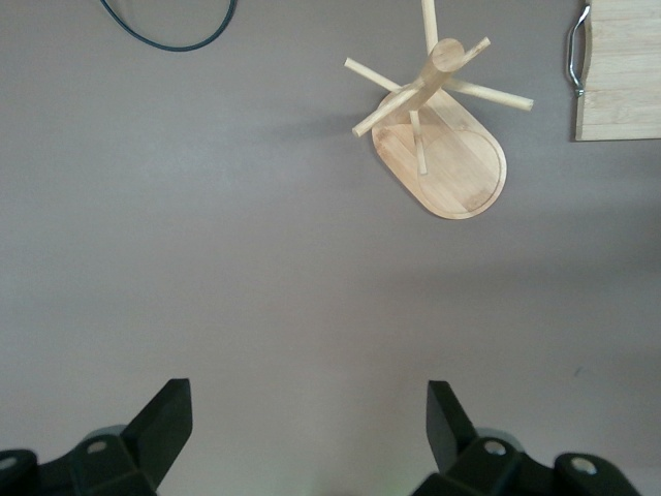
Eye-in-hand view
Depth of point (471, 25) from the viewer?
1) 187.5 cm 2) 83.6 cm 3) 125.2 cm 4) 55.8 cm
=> 4
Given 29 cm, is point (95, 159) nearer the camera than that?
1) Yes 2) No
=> 2
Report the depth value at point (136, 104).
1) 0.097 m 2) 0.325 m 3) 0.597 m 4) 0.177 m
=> 3
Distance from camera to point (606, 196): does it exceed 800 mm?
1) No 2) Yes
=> 1
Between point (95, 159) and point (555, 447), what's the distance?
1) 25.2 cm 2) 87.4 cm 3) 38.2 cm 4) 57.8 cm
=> 2
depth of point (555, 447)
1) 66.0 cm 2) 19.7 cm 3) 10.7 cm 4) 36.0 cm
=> 1
